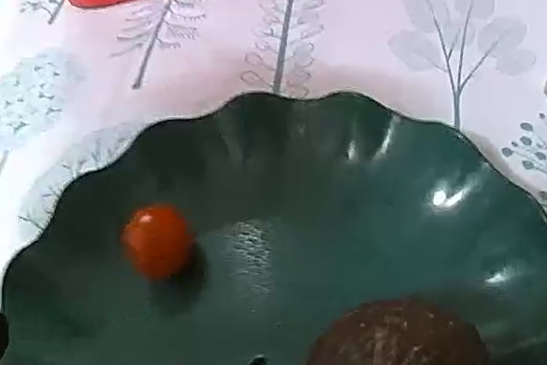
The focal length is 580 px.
Would the horizontal pixel coordinate of the centre be smaller than that of the tomato located at column 157, row 239?
Answer: no
From which side should air be blown at the tomato located at column 157, row 239 to move it away from the photo's middle, right or left?
Answer: right
